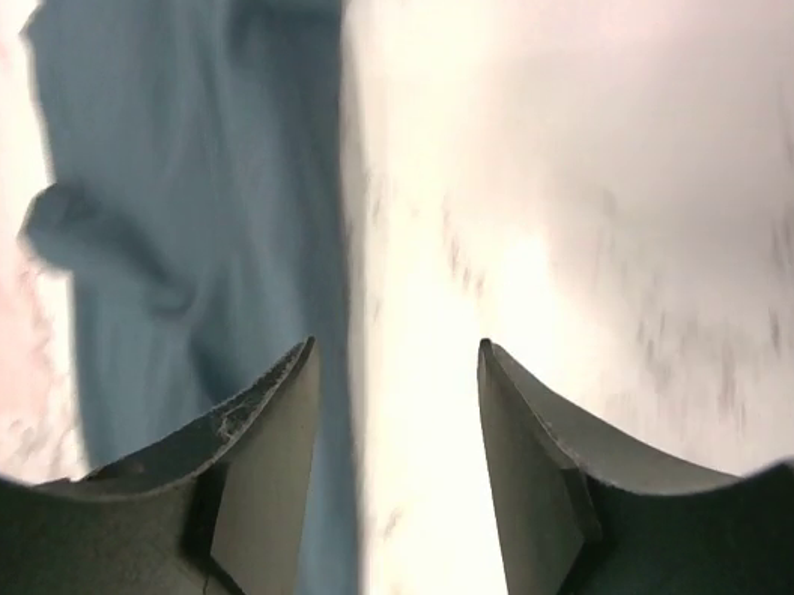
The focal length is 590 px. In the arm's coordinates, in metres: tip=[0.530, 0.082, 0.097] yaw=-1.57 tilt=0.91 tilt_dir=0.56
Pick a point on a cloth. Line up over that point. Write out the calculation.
Cloth: pixel (185, 32)
Going straight down, the gripper lands at: (521, 307)
Error right in the picture ~ -0.178 m
Error up in the picture ~ 0.122 m
Picture right, in the arm's axes = (cos(yaw), sin(yaw)) = (cos(-1.57), sin(-1.57)) = (0.001, -1.000)
Picture up, in the arm's axes = (-sin(yaw), cos(yaw)) = (1.000, 0.001)
Move = error right * picture right + error up * picture up = -0.178 * (0.001, -1.000) + 0.122 * (1.000, 0.001) = (0.122, 0.178) m
New position = tip + move = (0.530, 0.082) + (0.122, 0.178) = (0.652, 0.260) m
Length of the move = sqrt(0.122**2 + 0.178**2) = 0.216 m
Lined up before moving (within 0.02 m)? 0.216 >= 0.02, so no
